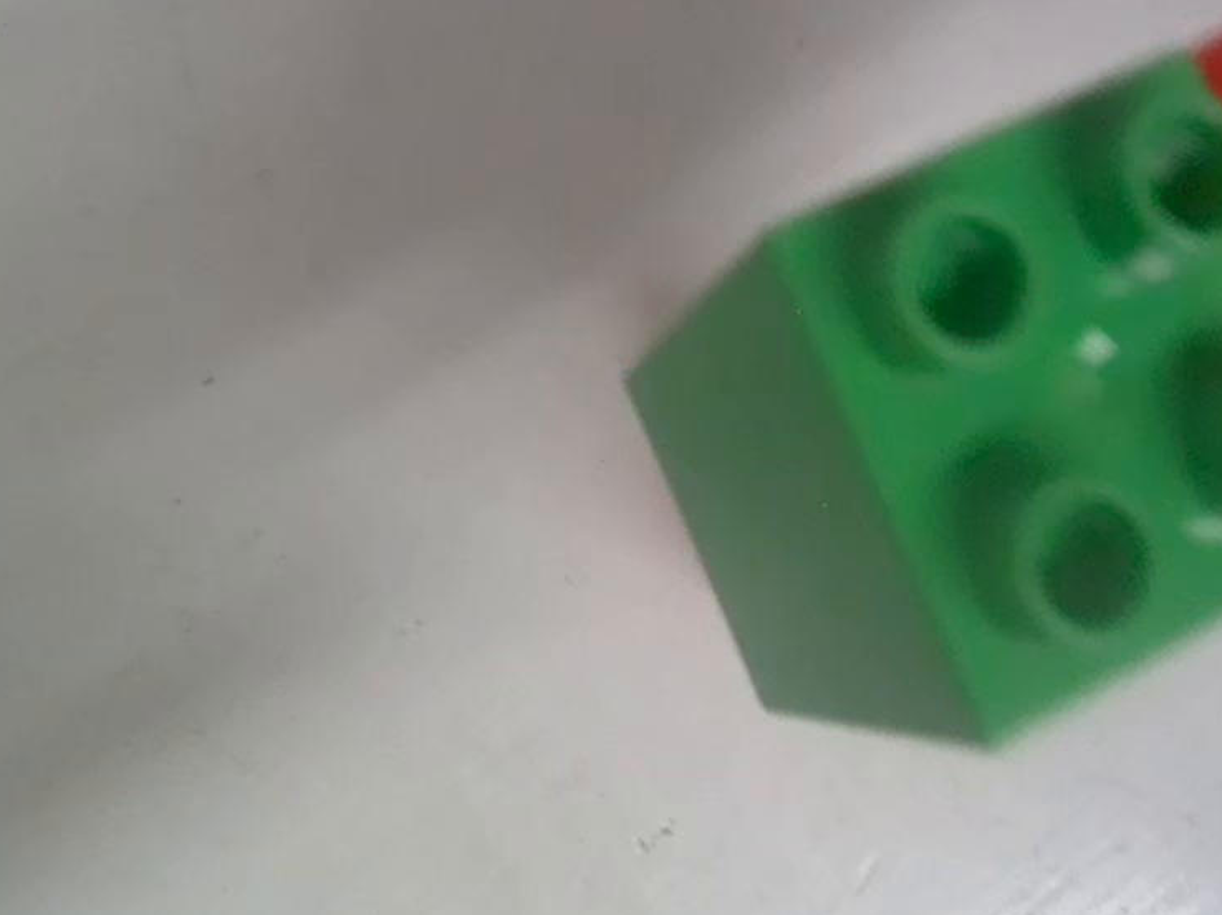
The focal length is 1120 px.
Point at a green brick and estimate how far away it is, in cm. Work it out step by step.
Location: (1005, 419)
Edge pixels: (903, 175), (1119, 674)
Size in pixels = √((1119 − 903)² + (674 − 175)²) = 544 px
True size ≈ 3.0 cm
Depth = focal length × true size ÷ size in pixels = 1120 × 3.0 ÷ 544 = 6.2 cm
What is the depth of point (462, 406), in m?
0.196
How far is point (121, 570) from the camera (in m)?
0.183
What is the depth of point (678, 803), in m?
0.195
